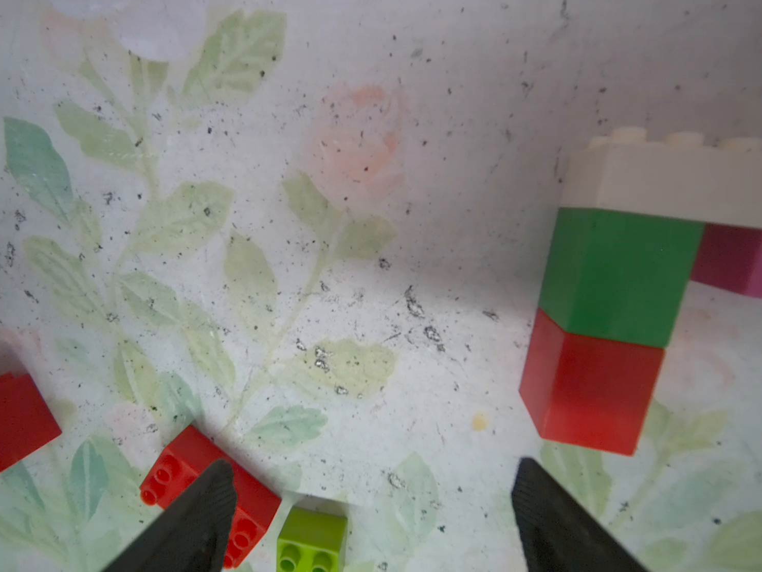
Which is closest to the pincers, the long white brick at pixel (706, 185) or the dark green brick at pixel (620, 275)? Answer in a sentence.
The answer is the dark green brick.
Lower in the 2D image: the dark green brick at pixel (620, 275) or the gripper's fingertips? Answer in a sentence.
In the 2D image, the gripper's fingertips appear lower than the dark green brick at pixel (620, 275).
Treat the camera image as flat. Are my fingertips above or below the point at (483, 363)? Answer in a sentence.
In the camera image, the fingertips are below the point at (483, 363).
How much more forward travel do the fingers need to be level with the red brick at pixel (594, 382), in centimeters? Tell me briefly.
2.9 cm or so.
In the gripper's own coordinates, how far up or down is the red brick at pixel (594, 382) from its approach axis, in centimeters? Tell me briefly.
Should be 0.5 cm up.
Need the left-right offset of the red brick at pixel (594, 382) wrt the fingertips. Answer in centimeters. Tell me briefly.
About 7.5 cm to the right, I think.
